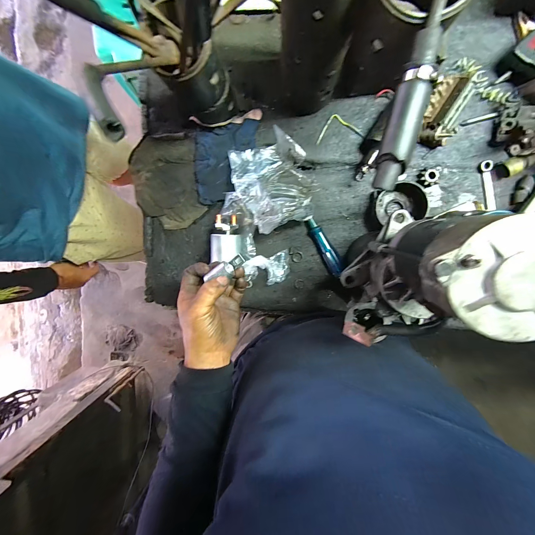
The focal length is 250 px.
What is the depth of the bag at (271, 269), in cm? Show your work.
Edge pixels: (244, 274), (289, 265)
Actual span ≈ 8.5 cm
Span in pixels = √((289 − 244)² + (274 − 265)²) = 46 px
Depth = focal length × actual span / span in pixels = 250 × 8.5 / 46 = 46.2 cm
